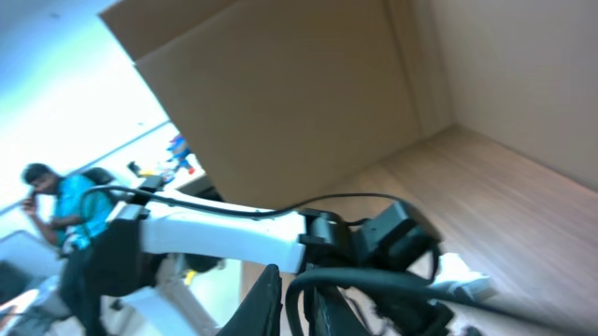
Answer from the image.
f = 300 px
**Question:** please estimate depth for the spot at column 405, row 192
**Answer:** 816 millimeters

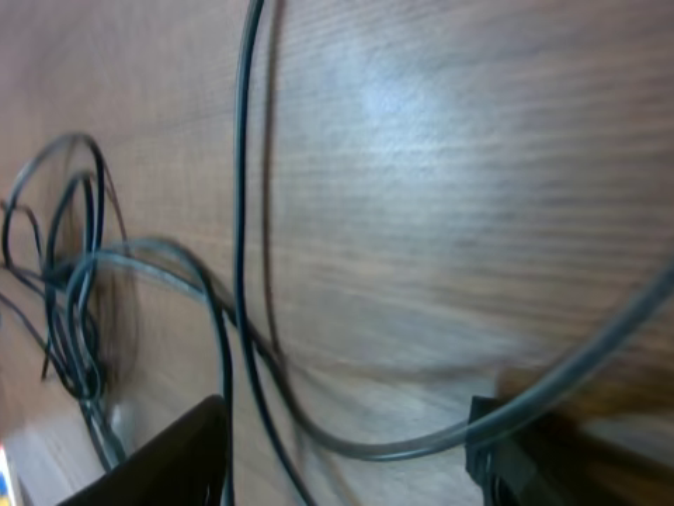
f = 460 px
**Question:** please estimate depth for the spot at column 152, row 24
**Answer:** 173 millimeters

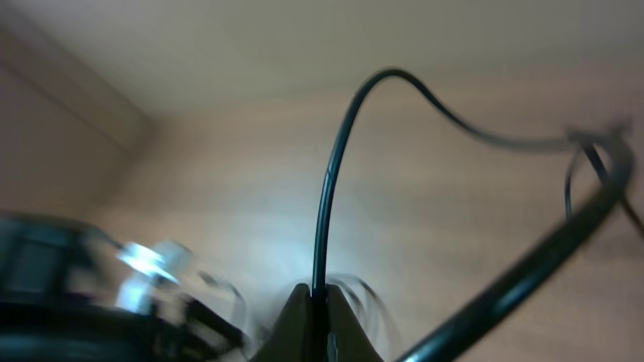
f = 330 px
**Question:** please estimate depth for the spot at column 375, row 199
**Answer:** 432 millimeters

